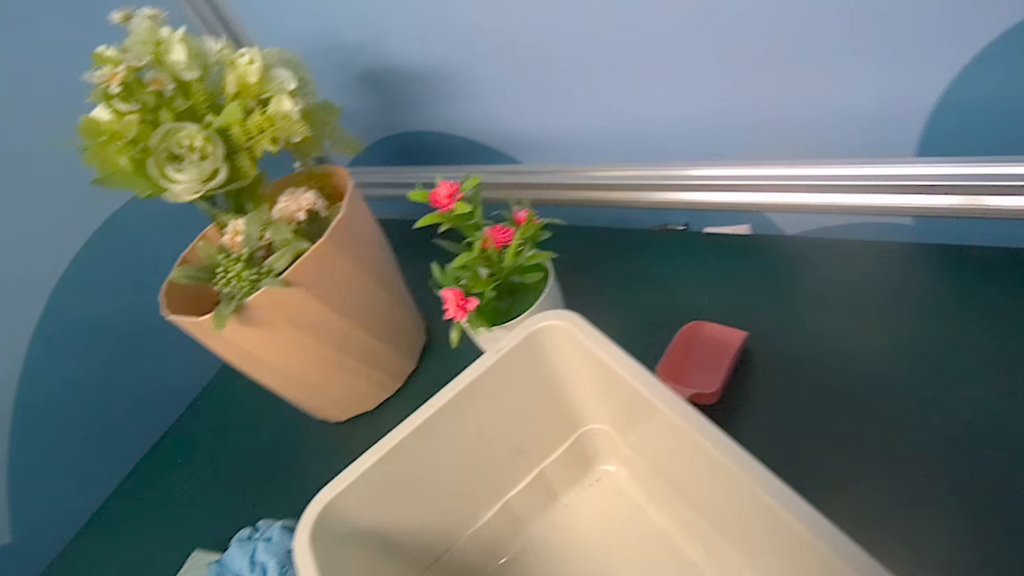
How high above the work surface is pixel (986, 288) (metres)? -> 0.000
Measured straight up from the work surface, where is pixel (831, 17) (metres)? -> 0.191
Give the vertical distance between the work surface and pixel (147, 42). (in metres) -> 0.343
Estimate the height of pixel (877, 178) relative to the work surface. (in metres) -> 0.087
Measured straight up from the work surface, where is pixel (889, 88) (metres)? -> 0.132
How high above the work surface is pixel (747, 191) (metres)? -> 0.073
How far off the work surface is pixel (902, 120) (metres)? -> 0.104
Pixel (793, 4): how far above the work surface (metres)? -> 0.204
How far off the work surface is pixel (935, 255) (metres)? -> 0.000
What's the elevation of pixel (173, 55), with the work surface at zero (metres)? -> 0.330
